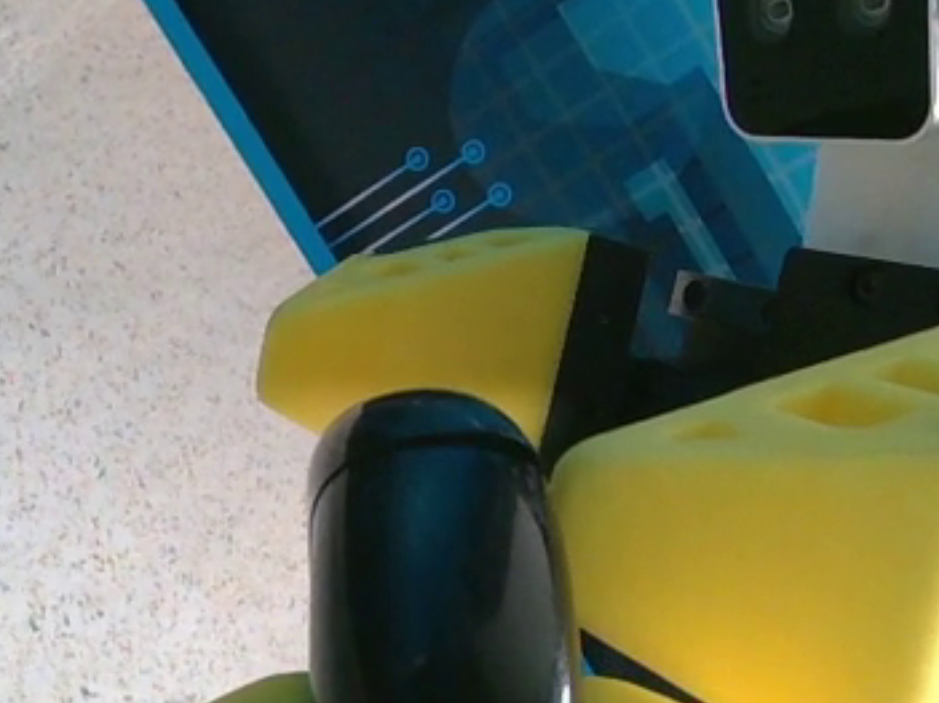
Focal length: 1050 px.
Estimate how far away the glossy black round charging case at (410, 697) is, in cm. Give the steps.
Actual span ≈ 1.8 cm
Edge pixels: (315, 700), (577, 692)
Span in pixels = √((577 - 315)² + (700 - 692)²) = 262 px
Distance from the camera = focal length · actual span / span in pixels = 1050 · 1.8 / 262 = 7.2 cm
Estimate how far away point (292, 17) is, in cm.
77.6
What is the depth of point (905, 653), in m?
0.088
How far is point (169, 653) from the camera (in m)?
0.435
